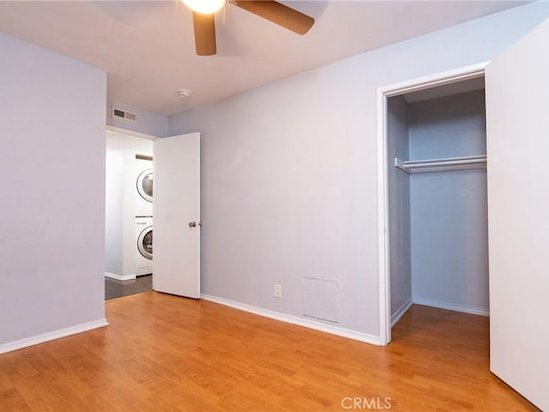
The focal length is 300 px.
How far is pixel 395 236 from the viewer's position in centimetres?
291

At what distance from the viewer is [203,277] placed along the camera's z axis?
12.1 ft

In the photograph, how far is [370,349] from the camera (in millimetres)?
2299

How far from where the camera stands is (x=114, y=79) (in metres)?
2.98

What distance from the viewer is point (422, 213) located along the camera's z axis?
11.6 feet

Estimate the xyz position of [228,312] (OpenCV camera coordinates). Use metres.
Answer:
(-0.49, 1.13, 3.16)

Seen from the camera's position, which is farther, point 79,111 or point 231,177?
point 231,177

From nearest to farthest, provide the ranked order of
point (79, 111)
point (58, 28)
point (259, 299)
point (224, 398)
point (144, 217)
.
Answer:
point (224, 398) → point (58, 28) → point (79, 111) → point (259, 299) → point (144, 217)

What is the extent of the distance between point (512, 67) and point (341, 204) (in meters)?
1.41

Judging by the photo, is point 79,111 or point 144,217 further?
point 144,217

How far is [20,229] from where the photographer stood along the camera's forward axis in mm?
2308

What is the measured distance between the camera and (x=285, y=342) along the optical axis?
243cm

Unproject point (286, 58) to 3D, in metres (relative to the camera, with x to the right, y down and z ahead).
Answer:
(0.10, -1.28, 2.60)

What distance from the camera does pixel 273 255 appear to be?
306cm

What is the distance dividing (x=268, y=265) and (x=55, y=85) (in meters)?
2.50

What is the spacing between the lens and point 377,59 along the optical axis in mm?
2462

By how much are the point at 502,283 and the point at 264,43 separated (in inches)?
92.3

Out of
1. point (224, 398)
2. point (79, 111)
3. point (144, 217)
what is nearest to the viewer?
point (224, 398)

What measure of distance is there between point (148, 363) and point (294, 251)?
1.50 meters

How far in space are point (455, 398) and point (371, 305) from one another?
2.78ft

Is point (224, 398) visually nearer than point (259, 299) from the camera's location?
Yes

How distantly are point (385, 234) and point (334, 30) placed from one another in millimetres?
1594

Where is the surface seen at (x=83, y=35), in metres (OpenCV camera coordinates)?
(-1.45, -1.29, 2.26)
